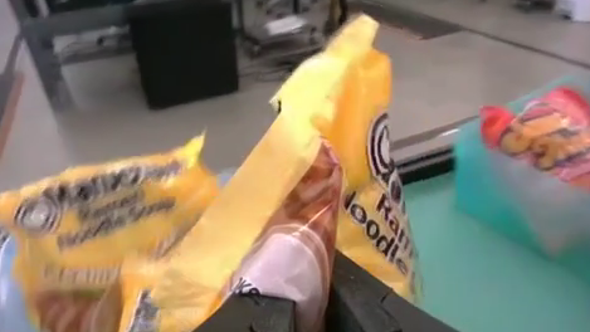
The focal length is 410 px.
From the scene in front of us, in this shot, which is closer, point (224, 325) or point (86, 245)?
point (224, 325)

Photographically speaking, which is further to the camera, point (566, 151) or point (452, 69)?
point (452, 69)

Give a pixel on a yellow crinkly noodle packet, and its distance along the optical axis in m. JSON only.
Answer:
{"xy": [344, 181], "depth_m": 0.101}

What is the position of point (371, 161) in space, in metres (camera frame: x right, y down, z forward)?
(0.020, -0.001, 0.112)

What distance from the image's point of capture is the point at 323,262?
0.263 feet

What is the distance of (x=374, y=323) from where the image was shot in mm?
63

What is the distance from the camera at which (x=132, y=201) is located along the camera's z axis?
0.758 feet

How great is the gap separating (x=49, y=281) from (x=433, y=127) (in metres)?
2.193

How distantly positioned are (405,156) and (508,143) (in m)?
0.093

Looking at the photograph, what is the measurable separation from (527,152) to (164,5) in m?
2.377

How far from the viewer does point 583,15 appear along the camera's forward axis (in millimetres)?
3454

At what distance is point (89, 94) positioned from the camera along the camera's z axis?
9.343ft

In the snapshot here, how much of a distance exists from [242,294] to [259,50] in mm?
3414

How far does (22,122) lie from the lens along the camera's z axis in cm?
254.0

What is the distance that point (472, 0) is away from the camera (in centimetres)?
414.7

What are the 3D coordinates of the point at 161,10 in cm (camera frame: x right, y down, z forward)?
(-76.4, -88.5, 230.9)

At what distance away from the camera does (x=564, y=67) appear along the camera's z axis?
2.754 m

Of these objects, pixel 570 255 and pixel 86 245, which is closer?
pixel 86 245
